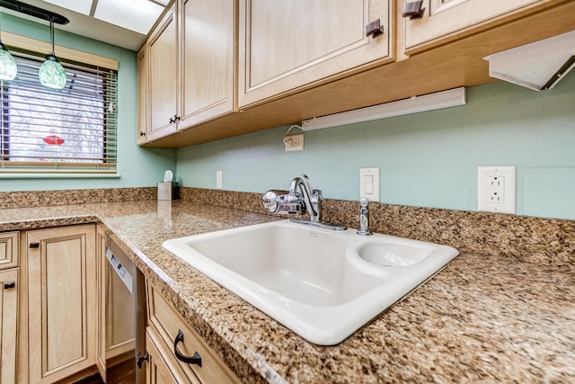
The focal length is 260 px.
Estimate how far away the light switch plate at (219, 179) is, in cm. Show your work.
Opposite edges: (219, 170), (219, 188)
Real span ≈ 12.1 cm
Span in pixels = 188 - 170 = 18 px
Depth = focal length * real span / span in pixels = 260 * 12.1 / 18 = 174.8 cm
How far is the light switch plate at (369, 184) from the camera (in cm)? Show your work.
Opposite edges: (371, 167), (371, 201)
Real span ≈ 11.7 cm
Span in pixels = 201 - 167 = 34 px
Depth = focal length * real span / span in pixels = 260 * 11.7 / 34 = 89.5 cm
